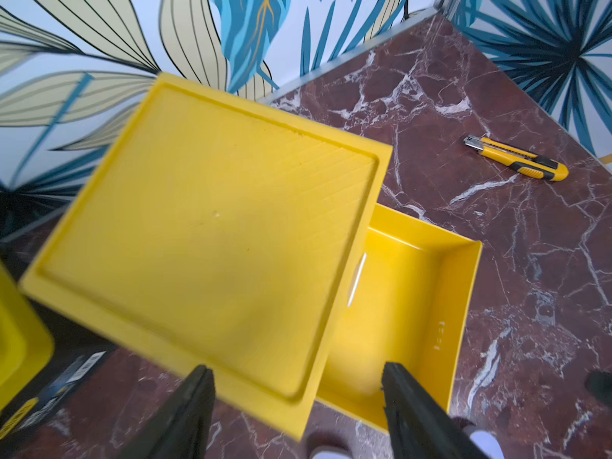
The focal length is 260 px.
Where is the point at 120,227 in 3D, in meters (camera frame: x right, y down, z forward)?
(-0.130, -0.001, 0.176)

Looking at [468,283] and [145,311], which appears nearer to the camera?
[145,311]

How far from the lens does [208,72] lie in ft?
1.348

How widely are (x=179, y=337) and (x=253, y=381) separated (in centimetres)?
5.2

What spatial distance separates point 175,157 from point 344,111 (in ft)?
1.196

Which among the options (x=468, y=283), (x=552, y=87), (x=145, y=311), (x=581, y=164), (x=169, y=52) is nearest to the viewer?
(x=145, y=311)

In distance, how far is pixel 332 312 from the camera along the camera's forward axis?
15.9 cm

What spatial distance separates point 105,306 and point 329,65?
0.534m

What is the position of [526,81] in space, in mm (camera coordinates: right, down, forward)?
(448, -282, 536)

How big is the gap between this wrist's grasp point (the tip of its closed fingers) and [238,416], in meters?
0.314

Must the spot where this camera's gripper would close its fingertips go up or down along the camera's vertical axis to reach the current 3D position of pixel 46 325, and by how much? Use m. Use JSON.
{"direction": "down", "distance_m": 0.041}

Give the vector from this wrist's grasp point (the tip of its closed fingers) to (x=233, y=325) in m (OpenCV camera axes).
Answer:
(-0.042, 0.006, 0.064)

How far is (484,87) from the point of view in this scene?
1.609 feet

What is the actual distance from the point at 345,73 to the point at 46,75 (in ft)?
1.490

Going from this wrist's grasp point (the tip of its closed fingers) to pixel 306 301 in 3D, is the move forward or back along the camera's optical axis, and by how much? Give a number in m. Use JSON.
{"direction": "forward", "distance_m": 0.067}

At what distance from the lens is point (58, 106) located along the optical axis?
329 mm

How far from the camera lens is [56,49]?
0.287 metres

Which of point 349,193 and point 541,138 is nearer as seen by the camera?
point 349,193

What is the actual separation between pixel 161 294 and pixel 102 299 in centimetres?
3.8

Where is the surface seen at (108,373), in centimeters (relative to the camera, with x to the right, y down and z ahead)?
(-27.7, 18.8, 35.0)

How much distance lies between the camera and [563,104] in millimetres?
504

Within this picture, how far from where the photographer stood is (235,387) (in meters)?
0.149

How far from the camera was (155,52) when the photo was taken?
0.347m

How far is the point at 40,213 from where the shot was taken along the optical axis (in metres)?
0.430

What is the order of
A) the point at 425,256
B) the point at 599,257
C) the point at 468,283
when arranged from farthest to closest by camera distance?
the point at 599,257 → the point at 425,256 → the point at 468,283

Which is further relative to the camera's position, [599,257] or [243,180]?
[599,257]

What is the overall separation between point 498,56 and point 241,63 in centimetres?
53.9
